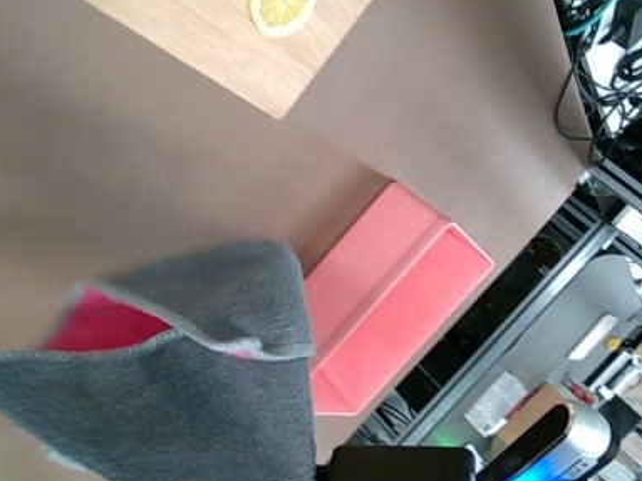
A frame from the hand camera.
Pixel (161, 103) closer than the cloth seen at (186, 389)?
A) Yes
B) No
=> B) No
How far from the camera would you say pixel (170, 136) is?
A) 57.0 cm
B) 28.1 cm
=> A) 57.0 cm
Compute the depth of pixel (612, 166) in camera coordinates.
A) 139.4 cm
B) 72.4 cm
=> A) 139.4 cm
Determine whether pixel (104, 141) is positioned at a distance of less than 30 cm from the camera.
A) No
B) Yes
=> A) No
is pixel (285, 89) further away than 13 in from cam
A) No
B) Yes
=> B) Yes
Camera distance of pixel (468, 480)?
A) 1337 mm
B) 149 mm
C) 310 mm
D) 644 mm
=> C) 310 mm
